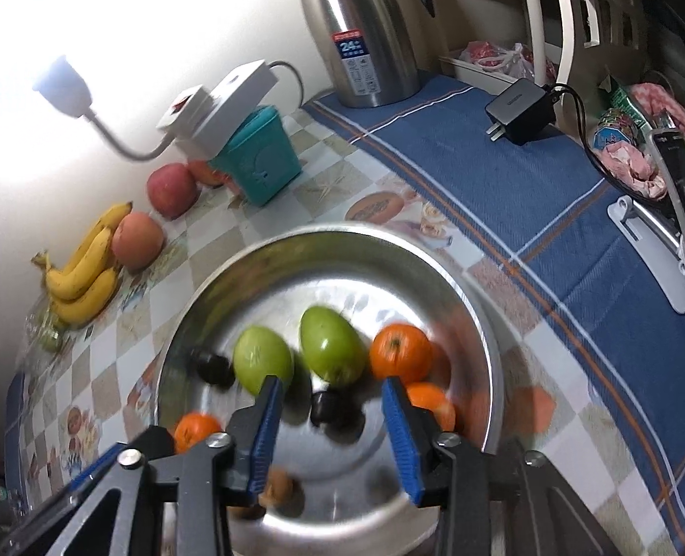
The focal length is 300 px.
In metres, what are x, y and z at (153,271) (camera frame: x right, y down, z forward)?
(-0.227, -0.012, 0.314)

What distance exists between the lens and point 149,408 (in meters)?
0.213

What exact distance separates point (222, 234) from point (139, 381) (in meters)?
0.176

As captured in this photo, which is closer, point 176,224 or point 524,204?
point 524,204

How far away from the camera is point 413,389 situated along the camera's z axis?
0.467ft

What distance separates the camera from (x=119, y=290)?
330mm

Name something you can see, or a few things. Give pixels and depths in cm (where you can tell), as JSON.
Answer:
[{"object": "steel flask", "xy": [361, 34]}, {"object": "steel bowl", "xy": [214, 284], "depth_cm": 22.1}, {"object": "checked tablecloth", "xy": [214, 225], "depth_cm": 31.5}, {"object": "black charger", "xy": [521, 110], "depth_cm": 21.9}, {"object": "teal container", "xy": [263, 164], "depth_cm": 27.4}, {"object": "blue cloth", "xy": [479, 176], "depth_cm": 23.9}]

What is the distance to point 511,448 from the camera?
127mm

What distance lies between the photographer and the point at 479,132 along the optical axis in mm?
272

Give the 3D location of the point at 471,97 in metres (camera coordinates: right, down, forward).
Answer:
(0.169, -0.240, 0.317)

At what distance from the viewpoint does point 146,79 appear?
292mm

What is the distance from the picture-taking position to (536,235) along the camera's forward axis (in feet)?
0.631

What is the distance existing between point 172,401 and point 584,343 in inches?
11.42

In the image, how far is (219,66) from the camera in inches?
13.12

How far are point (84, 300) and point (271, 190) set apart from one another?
307mm

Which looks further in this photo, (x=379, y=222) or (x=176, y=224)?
(x=176, y=224)

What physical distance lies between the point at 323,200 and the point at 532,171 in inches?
7.88

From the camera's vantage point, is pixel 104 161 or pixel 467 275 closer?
pixel 467 275
